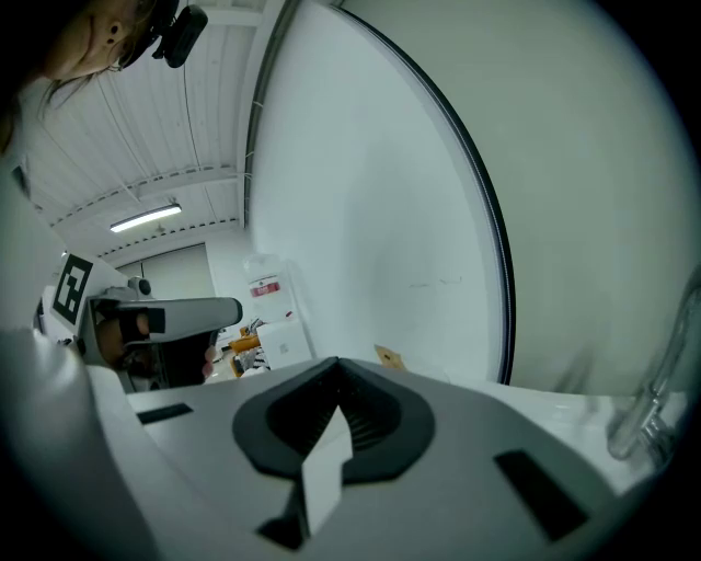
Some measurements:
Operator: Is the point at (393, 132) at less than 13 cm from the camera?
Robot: no
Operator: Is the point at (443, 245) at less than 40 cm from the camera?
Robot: yes
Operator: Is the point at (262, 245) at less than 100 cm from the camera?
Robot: no
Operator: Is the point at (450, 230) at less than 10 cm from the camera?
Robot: no
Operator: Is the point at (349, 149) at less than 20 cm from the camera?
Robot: no
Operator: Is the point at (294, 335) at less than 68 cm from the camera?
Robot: no
